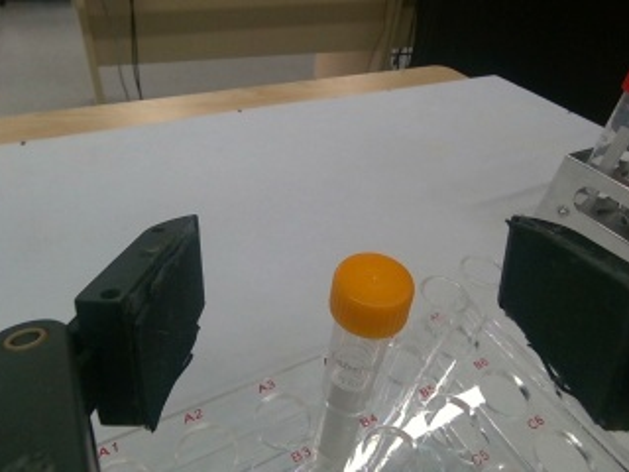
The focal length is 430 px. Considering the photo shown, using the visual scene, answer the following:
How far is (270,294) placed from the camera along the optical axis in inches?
10.36

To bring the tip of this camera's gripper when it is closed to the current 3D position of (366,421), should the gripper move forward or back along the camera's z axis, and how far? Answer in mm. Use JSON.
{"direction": "forward", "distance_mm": 92}

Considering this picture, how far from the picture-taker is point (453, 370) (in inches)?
9.19

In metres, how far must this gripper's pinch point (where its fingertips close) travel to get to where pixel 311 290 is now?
0.16

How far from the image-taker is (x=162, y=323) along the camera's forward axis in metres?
0.07

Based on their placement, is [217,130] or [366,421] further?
[217,130]

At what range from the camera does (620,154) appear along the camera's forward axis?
27.1 centimetres

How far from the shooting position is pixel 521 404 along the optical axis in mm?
222

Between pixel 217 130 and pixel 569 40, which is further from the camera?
pixel 569 40

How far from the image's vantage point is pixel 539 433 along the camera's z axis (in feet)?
0.69

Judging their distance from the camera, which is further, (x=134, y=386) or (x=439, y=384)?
(x=439, y=384)

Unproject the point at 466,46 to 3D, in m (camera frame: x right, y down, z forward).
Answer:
(0.488, -0.608, 1.368)

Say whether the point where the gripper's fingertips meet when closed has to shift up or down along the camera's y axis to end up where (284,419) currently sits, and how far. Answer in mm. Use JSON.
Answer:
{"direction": "down", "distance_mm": 86}

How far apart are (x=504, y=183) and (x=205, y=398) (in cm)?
31.8

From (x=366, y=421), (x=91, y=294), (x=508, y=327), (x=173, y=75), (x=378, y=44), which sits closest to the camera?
(x=91, y=294)

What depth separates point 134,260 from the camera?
7.4cm

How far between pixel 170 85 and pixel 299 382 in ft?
7.30

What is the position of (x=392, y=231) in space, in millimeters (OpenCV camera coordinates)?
(58, -4, 323)

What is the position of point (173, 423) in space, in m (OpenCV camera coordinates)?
(-0.065, 0.087, 0.195)

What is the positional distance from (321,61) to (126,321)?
2.55 meters

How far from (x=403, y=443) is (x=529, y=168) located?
1.064 feet

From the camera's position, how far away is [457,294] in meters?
0.28

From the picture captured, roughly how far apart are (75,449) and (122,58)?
163.0 cm

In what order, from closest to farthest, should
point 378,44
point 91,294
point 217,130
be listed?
point 91,294, point 217,130, point 378,44

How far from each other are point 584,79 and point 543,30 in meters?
0.19

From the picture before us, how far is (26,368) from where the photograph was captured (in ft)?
0.18

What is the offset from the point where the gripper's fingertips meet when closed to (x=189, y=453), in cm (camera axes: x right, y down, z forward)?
(-6.3, 9.3, 7.4)
